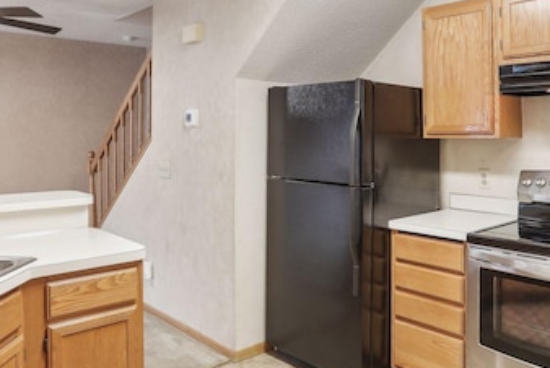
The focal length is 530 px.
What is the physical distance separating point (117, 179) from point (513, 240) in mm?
3954

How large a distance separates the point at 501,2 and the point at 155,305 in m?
3.20

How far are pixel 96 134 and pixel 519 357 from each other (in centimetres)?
526

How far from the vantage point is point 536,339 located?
2.35 m

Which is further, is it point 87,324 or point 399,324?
point 399,324

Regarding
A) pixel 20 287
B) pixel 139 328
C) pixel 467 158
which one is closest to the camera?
pixel 20 287

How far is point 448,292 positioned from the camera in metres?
2.69

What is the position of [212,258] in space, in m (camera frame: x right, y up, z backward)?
(-0.41, -0.48, -3.52)

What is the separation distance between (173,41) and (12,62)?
110 inches

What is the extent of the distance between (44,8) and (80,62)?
1569mm

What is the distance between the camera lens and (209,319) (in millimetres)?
3577

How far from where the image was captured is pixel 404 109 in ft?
9.91

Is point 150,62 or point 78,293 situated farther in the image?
point 150,62

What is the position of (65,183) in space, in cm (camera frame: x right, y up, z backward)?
(-240, 2, -614)

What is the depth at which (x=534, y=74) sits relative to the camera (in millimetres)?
2543

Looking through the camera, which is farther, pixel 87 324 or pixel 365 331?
pixel 365 331

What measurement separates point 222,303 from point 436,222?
4.80ft

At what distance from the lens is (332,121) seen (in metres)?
2.89

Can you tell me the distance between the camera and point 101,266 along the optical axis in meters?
2.10

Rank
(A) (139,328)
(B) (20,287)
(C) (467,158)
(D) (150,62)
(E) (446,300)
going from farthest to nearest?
(D) (150,62)
(C) (467,158)
(E) (446,300)
(A) (139,328)
(B) (20,287)

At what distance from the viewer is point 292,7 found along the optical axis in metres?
2.92

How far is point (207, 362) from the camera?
11.0 feet

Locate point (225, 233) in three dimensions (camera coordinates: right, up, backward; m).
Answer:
(-0.32, -0.31, -3.40)
